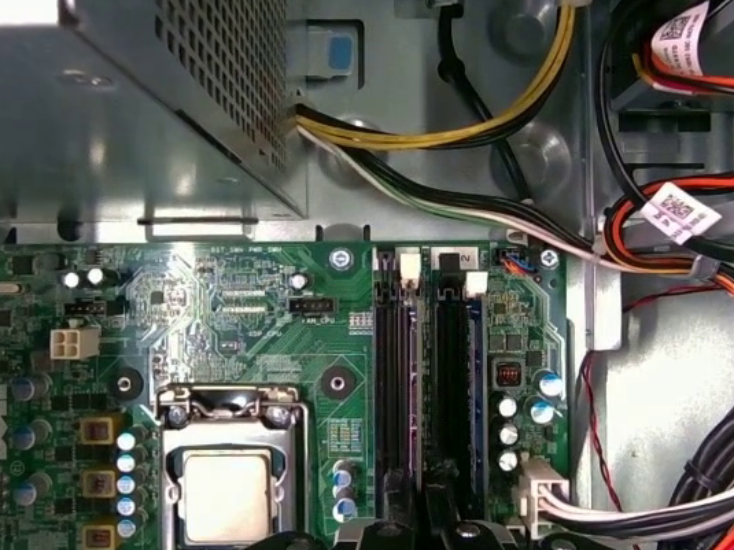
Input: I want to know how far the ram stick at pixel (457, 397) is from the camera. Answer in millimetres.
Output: The camera is 172 mm from the ram stick at pixel (457, 397).
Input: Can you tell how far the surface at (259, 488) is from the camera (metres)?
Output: I'd estimate 0.184 m.
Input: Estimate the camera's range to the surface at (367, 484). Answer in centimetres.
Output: 18.5 cm, roughly.
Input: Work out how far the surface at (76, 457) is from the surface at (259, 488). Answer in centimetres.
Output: Around 6.6 cm.
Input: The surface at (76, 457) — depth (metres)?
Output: That's 0.191 m.
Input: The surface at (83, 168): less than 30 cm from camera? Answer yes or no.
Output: yes
